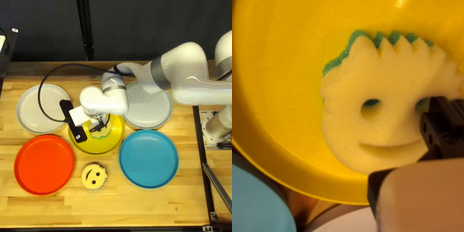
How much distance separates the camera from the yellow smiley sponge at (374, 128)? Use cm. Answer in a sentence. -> The camera is 15.4 centimetres from the yellow smiley sponge at (374, 128).
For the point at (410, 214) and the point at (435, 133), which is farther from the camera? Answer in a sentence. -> The point at (435, 133) is farther.
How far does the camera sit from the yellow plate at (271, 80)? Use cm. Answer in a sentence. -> The depth is 16.5 centimetres.
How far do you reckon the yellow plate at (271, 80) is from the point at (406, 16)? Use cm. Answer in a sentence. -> The distance is about 10.4 centimetres.
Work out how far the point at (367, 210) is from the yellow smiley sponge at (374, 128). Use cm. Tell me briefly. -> About 15.3 centimetres, straight-line.
